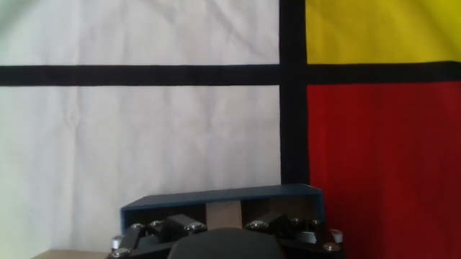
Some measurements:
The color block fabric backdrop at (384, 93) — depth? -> ~31.7 centimeters
